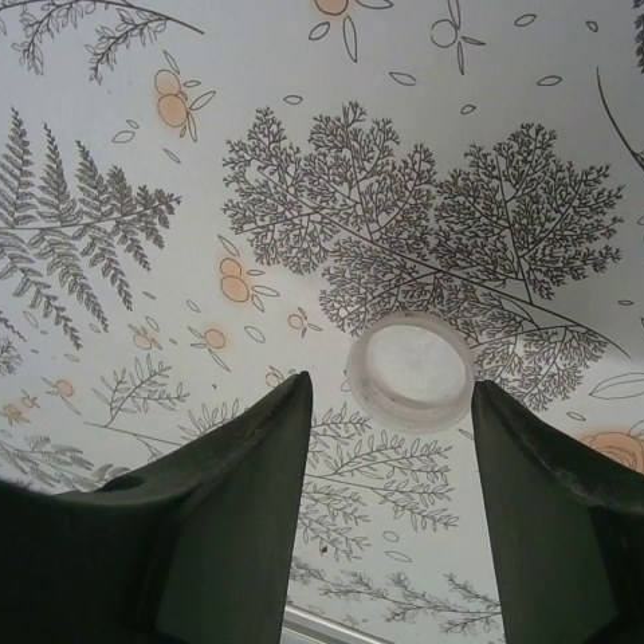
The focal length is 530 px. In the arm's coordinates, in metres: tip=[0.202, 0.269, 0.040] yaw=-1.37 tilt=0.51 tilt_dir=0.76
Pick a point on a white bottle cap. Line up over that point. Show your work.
White bottle cap: at (409, 372)
Spot straight below the gripper: (416, 344)
Gap right in the picture ≈ -0.002 m
Gap up in the picture ≈ -0.011 m
Picture right, in the arm's axes = (cos(yaw), sin(yaw)) = (cos(-1.37), sin(-1.37)) = (0.199, -0.980)
Picture up, in the arm's axes = (-sin(yaw), cos(yaw)) = (0.980, 0.199)
Move = gap right × picture right + gap up × picture up = -0.002 × (0.199, -0.980) + (-0.011) × (0.980, 0.199) = (-0.011, 0.000) m
Goal = tip + move = (0.202, 0.269) + (-0.011, 0.000) = (0.191, 0.269) m
Length of the move = √((-0.011)² + 0.000²) = 0.011 m
Lined up already (within 0.02 m)? 0.011 < 0.02, so yes
